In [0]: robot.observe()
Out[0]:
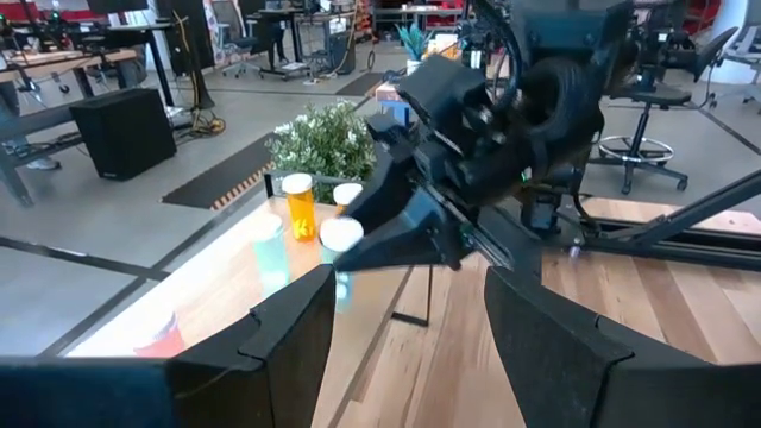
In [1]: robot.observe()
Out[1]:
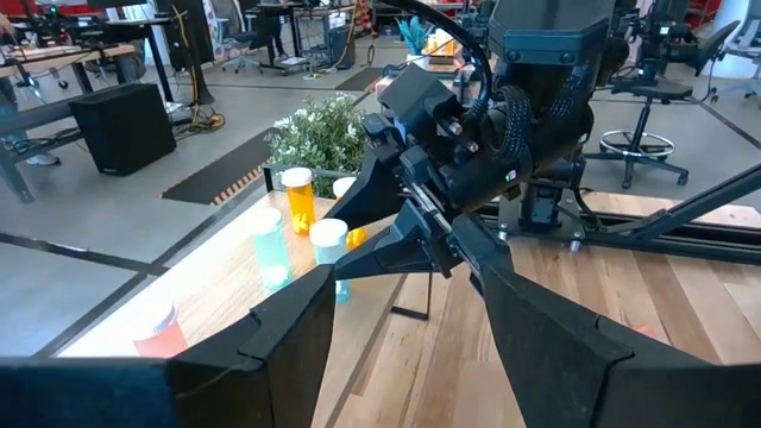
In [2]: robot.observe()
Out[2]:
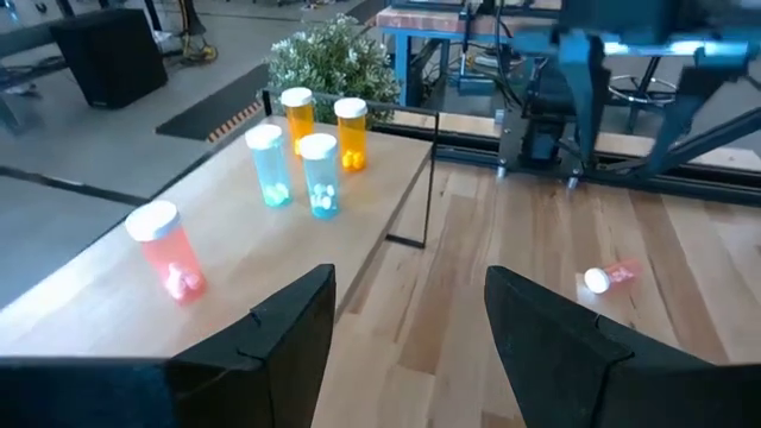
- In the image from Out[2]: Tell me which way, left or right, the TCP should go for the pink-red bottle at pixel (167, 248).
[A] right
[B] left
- B
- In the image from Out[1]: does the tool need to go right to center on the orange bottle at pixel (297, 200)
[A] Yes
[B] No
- B
